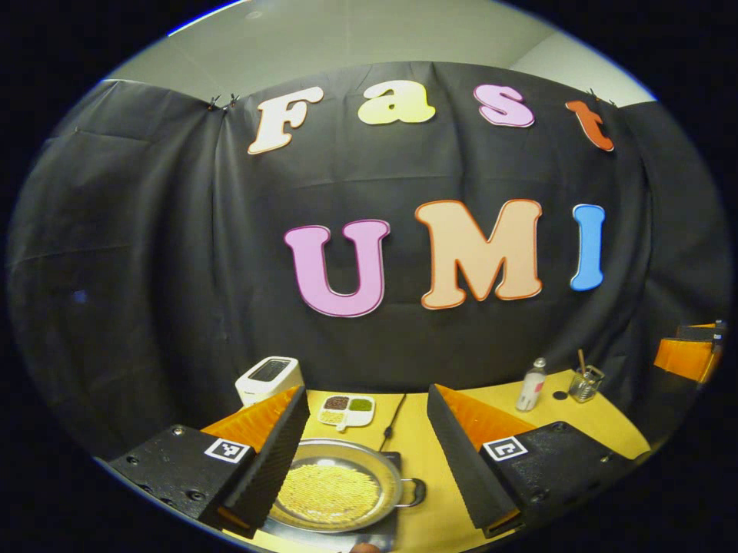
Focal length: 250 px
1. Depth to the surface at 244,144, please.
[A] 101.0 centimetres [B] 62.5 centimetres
[B]
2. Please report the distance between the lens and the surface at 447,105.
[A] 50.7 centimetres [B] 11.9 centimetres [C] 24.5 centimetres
[A]
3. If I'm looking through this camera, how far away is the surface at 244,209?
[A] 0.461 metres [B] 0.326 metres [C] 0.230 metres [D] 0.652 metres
[D]
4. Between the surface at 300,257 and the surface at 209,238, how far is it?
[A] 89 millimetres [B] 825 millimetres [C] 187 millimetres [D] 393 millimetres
[D]
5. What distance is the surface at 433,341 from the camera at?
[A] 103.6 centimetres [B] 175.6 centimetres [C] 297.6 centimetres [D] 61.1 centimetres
[D]
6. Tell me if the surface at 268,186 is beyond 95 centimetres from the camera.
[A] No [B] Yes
[A]
